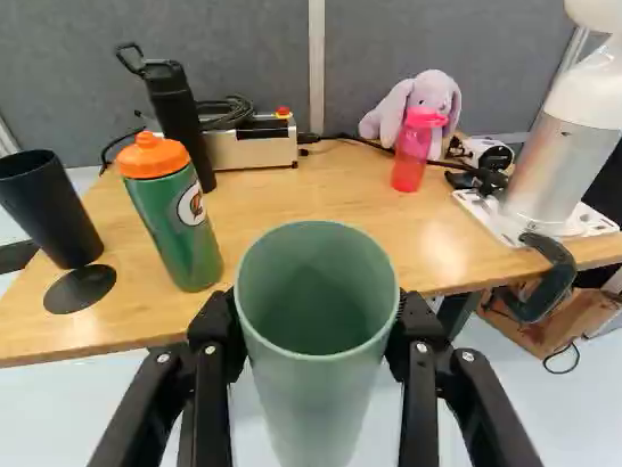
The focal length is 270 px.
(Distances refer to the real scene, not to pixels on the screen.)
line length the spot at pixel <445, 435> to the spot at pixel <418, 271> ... 732 mm
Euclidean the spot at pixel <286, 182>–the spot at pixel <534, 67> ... 947 mm
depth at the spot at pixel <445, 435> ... 830 mm
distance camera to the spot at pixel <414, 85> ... 634 mm
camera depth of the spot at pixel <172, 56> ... 700 mm
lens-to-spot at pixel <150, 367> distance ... 116 mm
